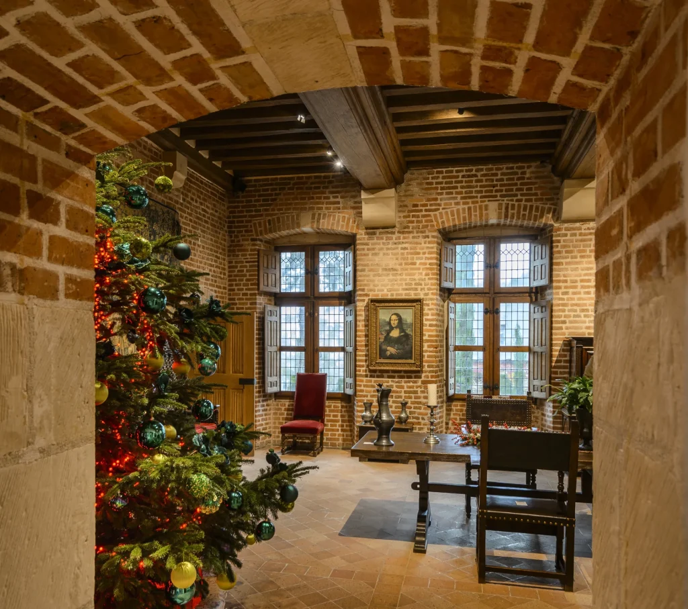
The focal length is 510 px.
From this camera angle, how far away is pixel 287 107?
4793 millimetres

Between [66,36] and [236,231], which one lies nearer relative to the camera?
[66,36]

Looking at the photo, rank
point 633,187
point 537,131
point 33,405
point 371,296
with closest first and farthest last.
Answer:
point 633,187, point 33,405, point 537,131, point 371,296

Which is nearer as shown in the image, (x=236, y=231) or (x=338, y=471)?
(x=338, y=471)

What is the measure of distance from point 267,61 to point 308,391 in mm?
6116

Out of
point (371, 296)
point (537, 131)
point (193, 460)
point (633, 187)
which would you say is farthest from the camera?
point (371, 296)

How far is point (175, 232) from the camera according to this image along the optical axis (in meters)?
5.74

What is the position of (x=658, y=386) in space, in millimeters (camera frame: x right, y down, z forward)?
(535, 139, 872)

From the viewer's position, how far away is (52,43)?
1062 millimetres

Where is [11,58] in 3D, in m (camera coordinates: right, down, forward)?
(-0.69, -0.51, 1.07)

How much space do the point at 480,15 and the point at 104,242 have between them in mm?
1708

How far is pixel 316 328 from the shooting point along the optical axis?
757cm

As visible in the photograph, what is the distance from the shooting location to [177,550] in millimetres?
1881

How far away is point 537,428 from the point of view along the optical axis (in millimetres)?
6648

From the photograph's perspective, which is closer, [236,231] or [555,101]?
[555,101]

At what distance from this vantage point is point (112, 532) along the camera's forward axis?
86.4 inches

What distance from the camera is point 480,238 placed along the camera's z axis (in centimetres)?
706

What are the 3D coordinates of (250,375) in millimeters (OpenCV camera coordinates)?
(-1254, 944, 6867)

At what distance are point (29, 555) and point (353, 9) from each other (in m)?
1.45

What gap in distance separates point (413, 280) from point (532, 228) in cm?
174

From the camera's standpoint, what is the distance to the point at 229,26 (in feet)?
3.63

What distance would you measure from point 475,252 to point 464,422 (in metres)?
2.34

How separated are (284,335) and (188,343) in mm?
5307
